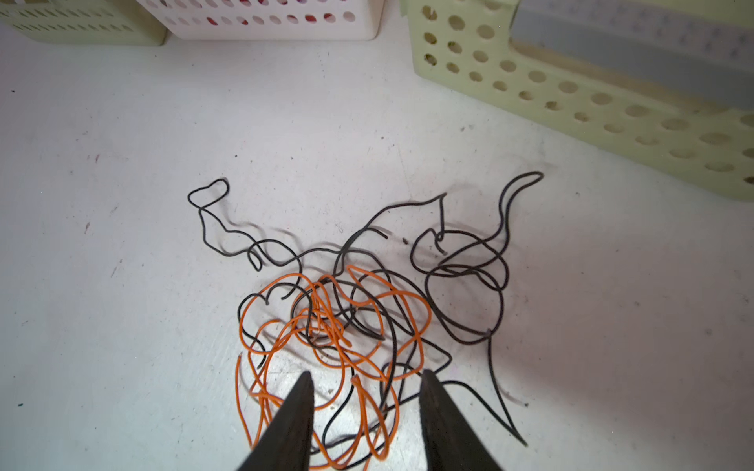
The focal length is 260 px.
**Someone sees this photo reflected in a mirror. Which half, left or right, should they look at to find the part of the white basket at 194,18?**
right

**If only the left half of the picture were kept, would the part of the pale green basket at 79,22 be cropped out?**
no

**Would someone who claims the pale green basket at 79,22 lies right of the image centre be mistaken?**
yes

